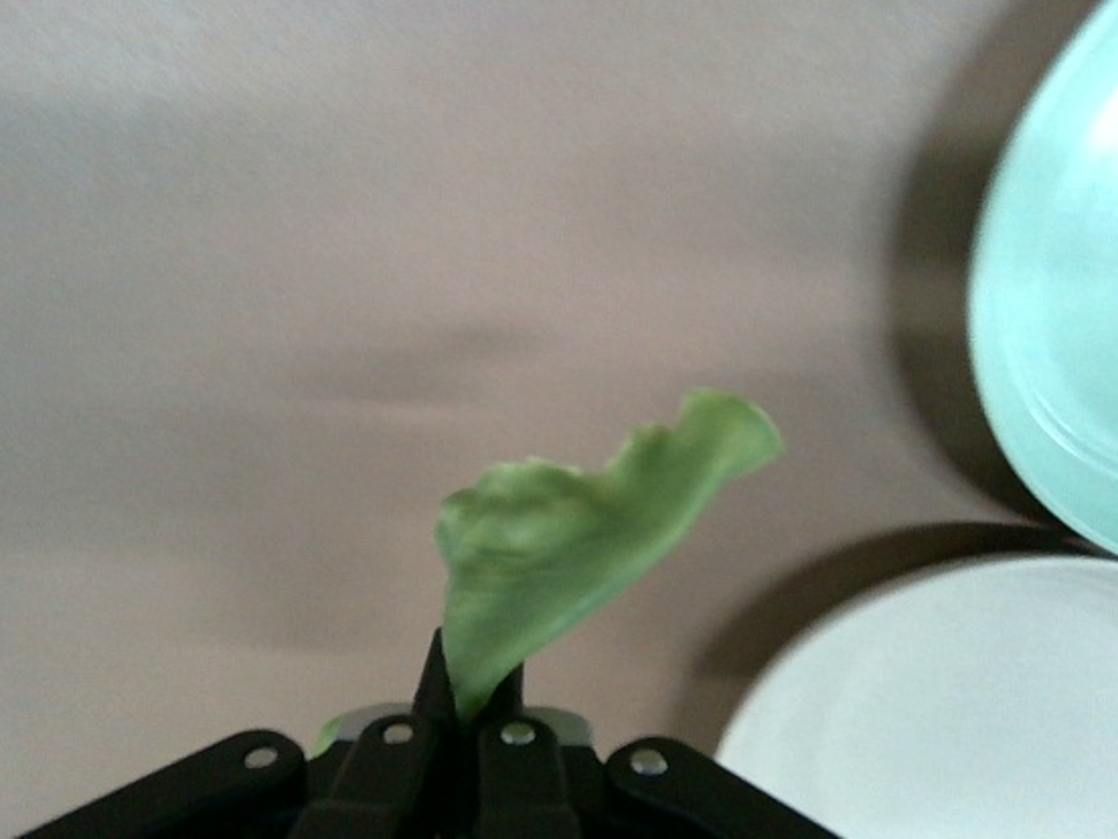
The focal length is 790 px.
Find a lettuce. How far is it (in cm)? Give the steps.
Location: (572, 546)
Opposite edges: (444, 620), (720, 391)
Apparent span = sqrt((720 - 444)^2 + (620 - 391)^2) = 359 px
Real span: about 6.7 cm
Depth = focal length * real span / apparent span = 790 * 6.7 / 359 = 14.7 cm
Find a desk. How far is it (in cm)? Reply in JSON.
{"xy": [278, 211], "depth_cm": 23.1}
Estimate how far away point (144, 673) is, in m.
0.293
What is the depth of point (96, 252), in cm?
23.8
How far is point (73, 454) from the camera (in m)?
0.263
